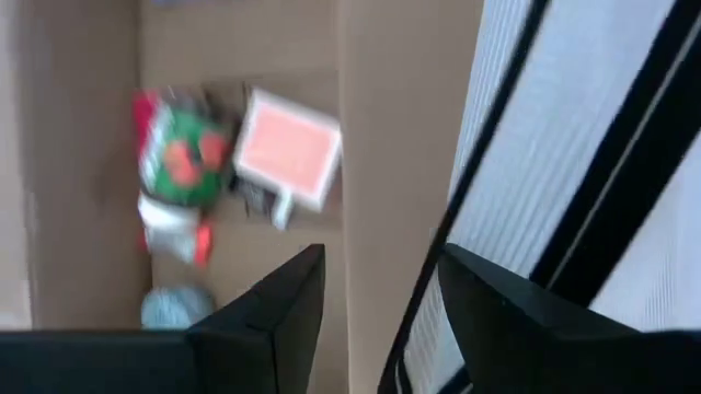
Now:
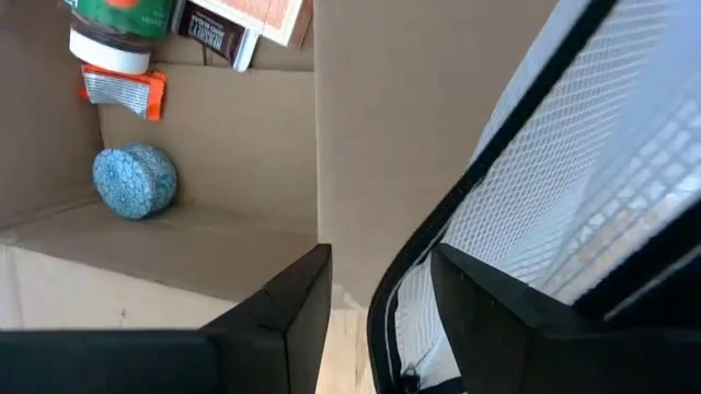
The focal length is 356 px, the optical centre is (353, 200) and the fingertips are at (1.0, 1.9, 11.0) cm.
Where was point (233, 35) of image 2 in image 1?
[273, 200]
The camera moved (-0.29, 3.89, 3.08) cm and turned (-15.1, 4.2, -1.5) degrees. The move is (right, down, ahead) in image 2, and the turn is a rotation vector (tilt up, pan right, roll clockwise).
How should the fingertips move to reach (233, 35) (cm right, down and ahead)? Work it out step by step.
Match in image 1: (273, 200)
Lens distortion: small
Without the rotation = (273, 200) rotated by (15.1, -4.2, 1.5) degrees = (243, 100)
Parallax in y = 100 - 35 = 65 px
Pixels from centre = 100 - 200 = -100 px
Depth = (focal length * move down - pixels from centre * move ahead) / parallax = (356 * 3.89 - (-100) * 3.08) / 65 = (1384.84 - (-308)) / 65 = 1692.84 / 65 = 26.0 cm
Right of the camera ≈ -8.8 cm
Down from the camera ≈ -12.2 cm
From the fingertips = (right, down, depth) - fingertips = (-8.8, -12.2, 26.0) - (1.0, 1.9, 11.0) = (-9.8, -14.1, 15.0) cm
Between the fingers? no
